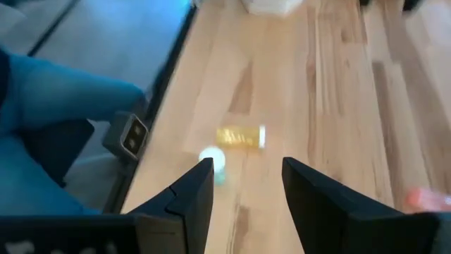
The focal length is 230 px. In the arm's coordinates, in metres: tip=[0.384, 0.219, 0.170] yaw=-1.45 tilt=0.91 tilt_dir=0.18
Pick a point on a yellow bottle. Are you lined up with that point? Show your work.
Yellow bottle: pixel (234, 136)
Spot straight below the gripper: (250, 225)
Gap right in the image ~ -0.018 m
Gap up in the image ~ 0.112 m
Image right, in the arm's axes = (cos(yaw), sin(yaw)) = (cos(-1.45), sin(-1.45)) = (0.121, -0.993)
Image up, in the arm's axes = (-sin(yaw), cos(yaw)) = (0.993, 0.121)
Move = gap right * image right + gap up * image up = -0.018 * (0.121, -0.993) + 0.112 * (0.993, 0.121) = (0.109, 0.031) m
New position = tip + move = (0.384, 0.219) + (0.109, 0.031) = (0.493, 0.250) m
Length of the move = sqrt(0.109**2 + 0.031**2) = 0.113 m
Lined up (within 0.02 m)? 0.113 >= 0.02, so no
